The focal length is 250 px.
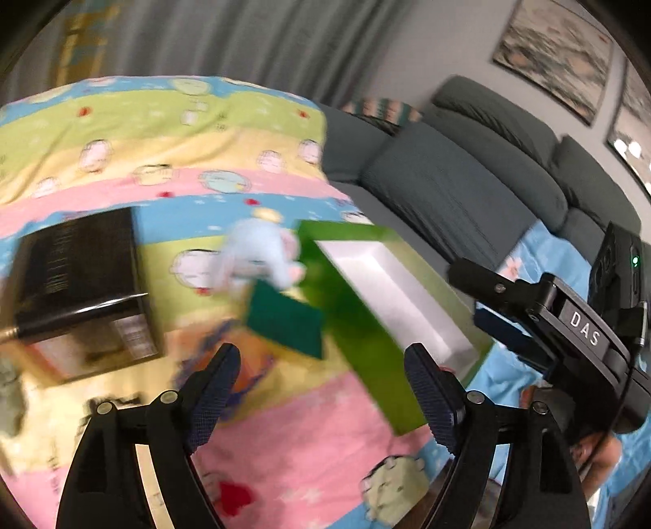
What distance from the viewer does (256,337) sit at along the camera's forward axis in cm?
18.9

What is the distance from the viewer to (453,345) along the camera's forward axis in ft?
1.17

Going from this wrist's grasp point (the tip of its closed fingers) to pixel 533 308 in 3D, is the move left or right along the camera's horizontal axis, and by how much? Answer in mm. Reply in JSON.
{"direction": "right", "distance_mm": 97}

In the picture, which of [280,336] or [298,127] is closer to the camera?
[280,336]

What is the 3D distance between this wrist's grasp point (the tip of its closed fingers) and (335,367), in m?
0.14

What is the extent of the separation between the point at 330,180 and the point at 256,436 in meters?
0.79

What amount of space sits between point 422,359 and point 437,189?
2.473ft

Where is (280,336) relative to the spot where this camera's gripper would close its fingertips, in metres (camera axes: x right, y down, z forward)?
(-0.037, 0.017, 0.085)

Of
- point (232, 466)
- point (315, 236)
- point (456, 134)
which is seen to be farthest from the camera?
point (456, 134)

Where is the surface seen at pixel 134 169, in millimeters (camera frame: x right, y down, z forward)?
(-377, -220, 362)

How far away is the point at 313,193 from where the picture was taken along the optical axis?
0.57m

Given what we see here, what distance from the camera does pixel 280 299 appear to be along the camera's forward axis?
0.24 metres

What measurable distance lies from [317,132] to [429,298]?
0.55 m

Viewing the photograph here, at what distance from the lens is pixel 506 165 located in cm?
65.6

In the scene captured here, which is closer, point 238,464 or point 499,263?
point 238,464

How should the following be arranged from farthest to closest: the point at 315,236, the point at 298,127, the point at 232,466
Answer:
the point at 298,127 → the point at 315,236 → the point at 232,466

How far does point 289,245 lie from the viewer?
10.44 inches

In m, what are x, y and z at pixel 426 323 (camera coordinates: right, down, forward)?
(0.171, 0.074, 0.386)

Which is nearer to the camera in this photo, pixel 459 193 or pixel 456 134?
pixel 459 193

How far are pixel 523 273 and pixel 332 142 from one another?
2.350 feet

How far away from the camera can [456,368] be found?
0.33 meters

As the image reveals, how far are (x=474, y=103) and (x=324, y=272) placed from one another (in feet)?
3.27

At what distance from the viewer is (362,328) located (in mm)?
243

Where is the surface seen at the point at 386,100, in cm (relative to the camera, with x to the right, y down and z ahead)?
(28.4, -79.2, 88.6)

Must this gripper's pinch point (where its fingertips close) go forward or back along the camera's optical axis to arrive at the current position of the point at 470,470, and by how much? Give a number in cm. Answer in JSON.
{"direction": "back", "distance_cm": 9.0}

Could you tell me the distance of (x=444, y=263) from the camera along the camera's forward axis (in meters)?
0.68

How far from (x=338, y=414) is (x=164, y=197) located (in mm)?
417
